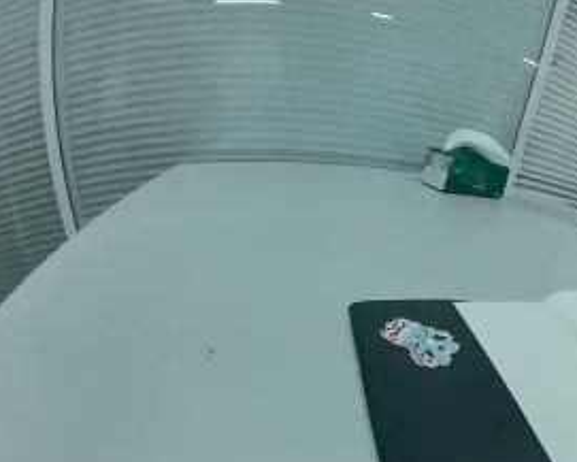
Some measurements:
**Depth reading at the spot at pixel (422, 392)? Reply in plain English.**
Measured from the camera, the spot at pixel (422, 392) is 13.4 centimeters away.

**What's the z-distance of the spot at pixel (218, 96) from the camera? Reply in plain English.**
The estimated depth of the spot at pixel (218, 96) from the camera is 74.6 centimeters.

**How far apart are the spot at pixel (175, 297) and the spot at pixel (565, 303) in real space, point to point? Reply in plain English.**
As the crow flies, the spot at pixel (175, 297) to the spot at pixel (565, 303) is 31.6 centimeters.

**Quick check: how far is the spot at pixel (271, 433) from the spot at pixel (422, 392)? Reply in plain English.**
The spot at pixel (271, 433) and the spot at pixel (422, 392) are 7.6 centimeters apart.

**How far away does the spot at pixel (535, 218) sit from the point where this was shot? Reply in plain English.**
The scene depth at the spot at pixel (535, 218) is 49.6 centimeters.

